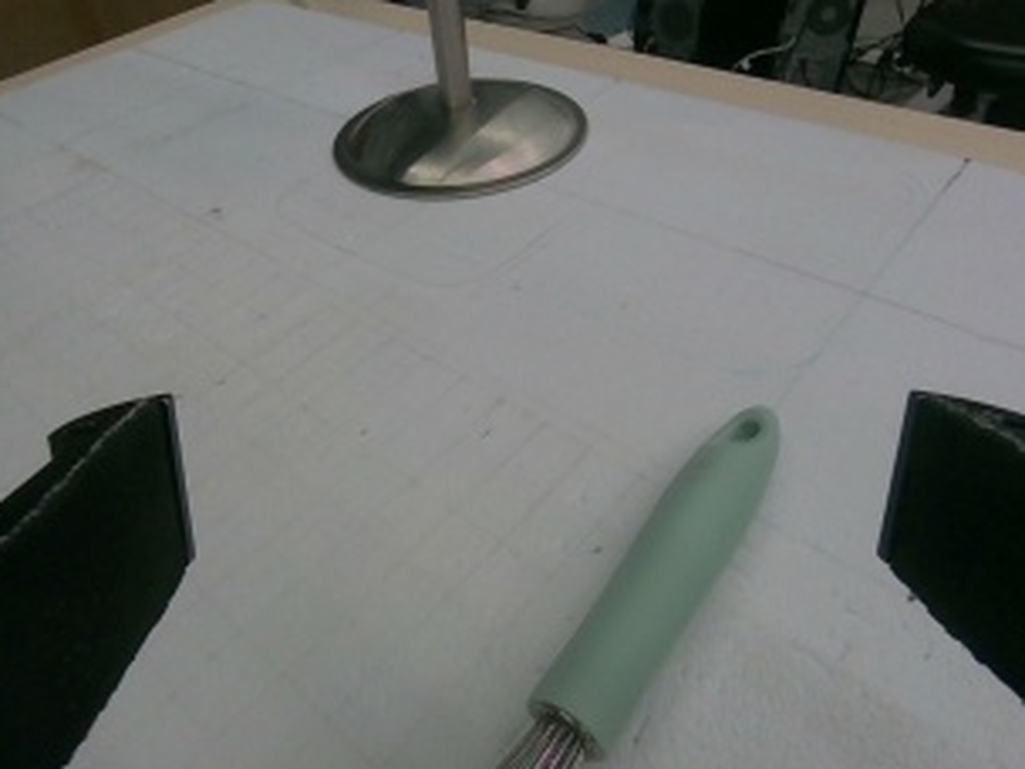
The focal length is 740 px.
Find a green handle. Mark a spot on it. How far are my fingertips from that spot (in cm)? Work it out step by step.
Where the fingertips would meet: pixel (512, 433), depth ≈ 11.2 cm
Green handle: pixel (669, 578), depth ≈ 18.6 cm
Forward = object depth - fingertip depth = 18.6 - 11.2 = 7.4 cm
Right of the fingertips ≈ 4.6 cm
Down from the fingertips ≈ 4.1 cm
Total distance = sqrt(forward^2 + right^2 + down^2) = sqrt(7.4^2 + 4.6^2 + 4.1^2) = 9.6 cm
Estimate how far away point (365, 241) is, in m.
0.350
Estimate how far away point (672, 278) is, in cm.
30.0
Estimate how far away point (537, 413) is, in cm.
25.5
